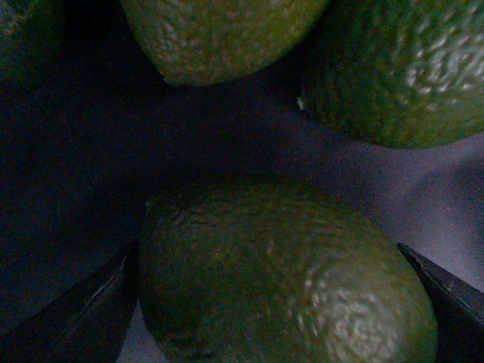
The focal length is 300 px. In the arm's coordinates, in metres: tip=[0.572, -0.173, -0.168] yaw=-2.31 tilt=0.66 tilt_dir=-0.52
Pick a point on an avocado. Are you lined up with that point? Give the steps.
Avocado: pixel (280, 272)
Where the gripper would land, going straight down: (265, 252)
Error right in the picture ≈ 0.006 m
Error up in the picture ≈ 0.000 m
Picture right, in the arm's axes = (cos(yaw), sin(yaw)) = (cos(-2.31), sin(-2.31)) = (-0.674, -0.739)
Picture up, in the arm's axes = (-sin(yaw), cos(yaw)) = (0.739, -0.674)
Move = error right × picture right + error up × picture up = 0.006 × (-0.674, -0.739) + 0.000 × (0.739, -0.674) = (-0.004, -0.004) m
Target = tip + move = (0.572, -0.173) + (-0.004, -0.004) = (0.568, -0.177) m
Distance to move = √((-0.004)² + (-0.004)²) = 0.006 m
Lined up (within 0.02 m)? 0.006 < 0.02, so yes
